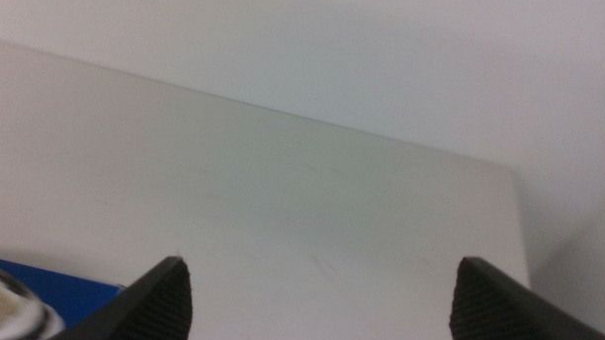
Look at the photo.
Q: How far does the camera sit from the point at x=243, y=85 (centimetres)?
A: Close to 61.0 cm.
Q: Please verify whether the lens is less than 79 cm from the point at x=333, y=41.
A: Yes
Q: the camera and the point at x=267, y=226 less than 90 cm apart?
A: Yes
Q: What distance is the point at x=75, y=27 from the camera at (centimetres)?
A: I'd estimate 59.5 cm.
Q: The point at x=416, y=195 closer than 100 cm to the lens?
A: Yes
Q: Work out how far the point at x=437, y=288 is from the camera's viewpoint. Answer in centimetres.
A: Looks like 46.5 cm.
